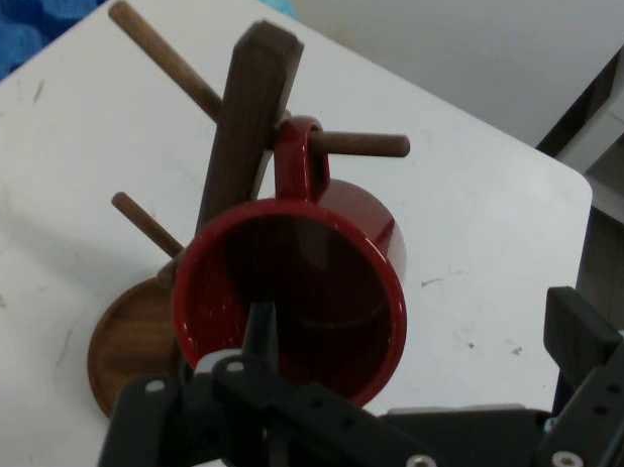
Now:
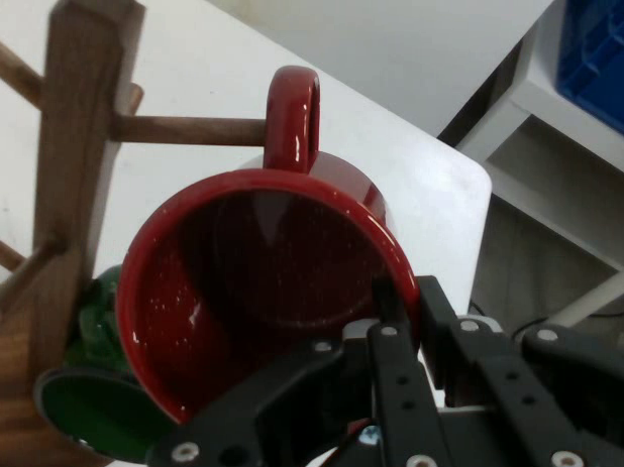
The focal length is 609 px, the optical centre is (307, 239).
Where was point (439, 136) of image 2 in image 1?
[538, 147]
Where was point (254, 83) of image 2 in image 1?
[357, 102]
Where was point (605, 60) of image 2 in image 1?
out of view
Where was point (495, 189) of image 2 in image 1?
[595, 201]
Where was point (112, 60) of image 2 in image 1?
[278, 83]
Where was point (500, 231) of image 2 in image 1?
[601, 246]
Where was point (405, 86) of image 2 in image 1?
[500, 100]
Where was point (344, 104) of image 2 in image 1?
[442, 118]
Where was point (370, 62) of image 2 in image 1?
[464, 78]
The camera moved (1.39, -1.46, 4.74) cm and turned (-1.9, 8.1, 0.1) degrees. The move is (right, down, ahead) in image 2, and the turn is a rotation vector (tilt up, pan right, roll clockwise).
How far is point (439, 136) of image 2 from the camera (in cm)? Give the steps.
Match in image 1: (538, 147)
Lens distortion: small
Without the rotation = (538, 147) rotated by (1.9, -8.1, -0.1) degrees = (445, 130)
Shift in x = 445 - 439 = 6 px, too small to triangulate
Estimated depth: about 152.5 cm
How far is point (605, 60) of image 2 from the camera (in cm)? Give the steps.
Match in image 1: out of view, so can't triangulate
Estimated depth: about 102.8 cm
